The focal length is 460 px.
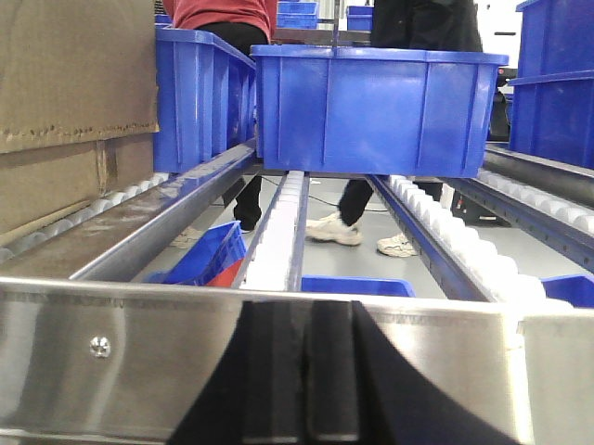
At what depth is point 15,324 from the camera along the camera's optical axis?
0.650 feet

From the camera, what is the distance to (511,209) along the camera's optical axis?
59.0 cm

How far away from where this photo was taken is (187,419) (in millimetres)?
73

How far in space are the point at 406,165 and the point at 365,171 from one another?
0.205 feet

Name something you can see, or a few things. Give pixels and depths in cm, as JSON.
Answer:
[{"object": "blue bin", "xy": [371, 107], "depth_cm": 65.4}]

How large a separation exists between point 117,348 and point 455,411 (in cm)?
15.7

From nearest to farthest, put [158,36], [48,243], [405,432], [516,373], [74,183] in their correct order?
[405,432] → [516,373] → [48,243] → [74,183] → [158,36]

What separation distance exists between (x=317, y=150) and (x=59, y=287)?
20.38 inches

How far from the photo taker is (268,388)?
0.257 feet

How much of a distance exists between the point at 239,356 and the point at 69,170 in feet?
1.157

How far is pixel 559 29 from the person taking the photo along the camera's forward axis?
2.729 feet

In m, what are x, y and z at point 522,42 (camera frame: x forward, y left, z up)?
(0.925, -0.454, 0.330)

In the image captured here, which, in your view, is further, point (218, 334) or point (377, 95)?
point (377, 95)

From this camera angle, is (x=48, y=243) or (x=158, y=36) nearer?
(x=48, y=243)

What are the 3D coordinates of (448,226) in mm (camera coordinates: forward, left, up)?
(414, -138, -18)

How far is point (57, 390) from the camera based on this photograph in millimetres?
191

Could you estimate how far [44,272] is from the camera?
233 mm

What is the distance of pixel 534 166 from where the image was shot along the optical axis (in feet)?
2.356
